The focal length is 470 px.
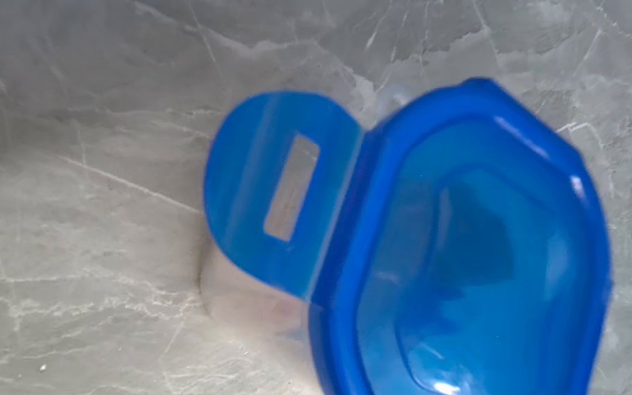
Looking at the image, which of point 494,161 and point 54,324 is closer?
point 494,161

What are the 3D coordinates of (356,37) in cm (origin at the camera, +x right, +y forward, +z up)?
(2.3, 26.6, 7.9)

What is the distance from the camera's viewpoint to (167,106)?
220 millimetres

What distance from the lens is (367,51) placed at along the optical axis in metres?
0.268

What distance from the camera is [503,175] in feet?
0.347

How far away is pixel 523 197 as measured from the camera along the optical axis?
109 millimetres

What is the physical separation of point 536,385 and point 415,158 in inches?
2.46

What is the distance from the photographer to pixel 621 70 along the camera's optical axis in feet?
1.203

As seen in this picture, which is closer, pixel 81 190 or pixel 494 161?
pixel 494 161

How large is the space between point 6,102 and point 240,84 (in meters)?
0.095

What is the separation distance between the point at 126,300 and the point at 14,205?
55 mm

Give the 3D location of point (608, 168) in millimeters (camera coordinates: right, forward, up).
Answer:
(222, 352, 19)

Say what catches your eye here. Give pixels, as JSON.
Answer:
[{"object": "blue clip-tab lid", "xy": [463, 289]}]

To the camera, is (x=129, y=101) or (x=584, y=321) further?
(x=129, y=101)

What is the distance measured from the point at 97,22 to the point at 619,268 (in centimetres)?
37.4

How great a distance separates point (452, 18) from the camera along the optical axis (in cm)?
29.7

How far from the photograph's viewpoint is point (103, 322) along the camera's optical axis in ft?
0.652

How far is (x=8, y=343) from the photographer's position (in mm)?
184
